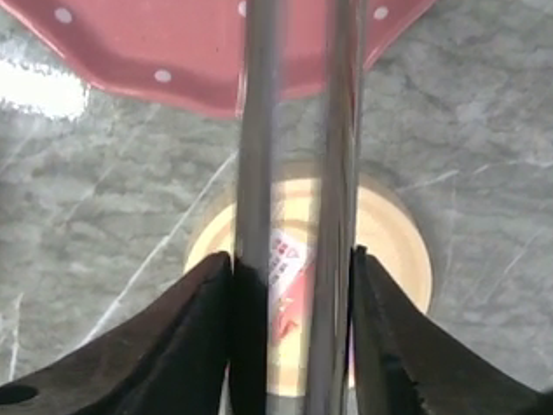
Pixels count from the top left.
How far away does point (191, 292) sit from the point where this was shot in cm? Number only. 12.1
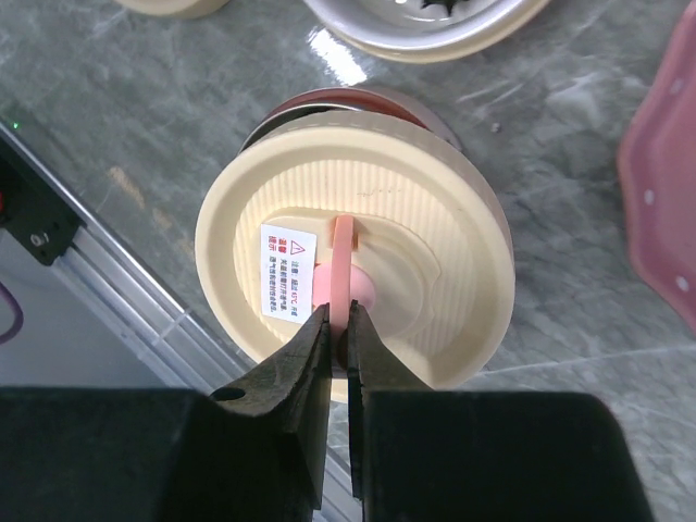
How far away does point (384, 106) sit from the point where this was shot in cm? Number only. 16.9
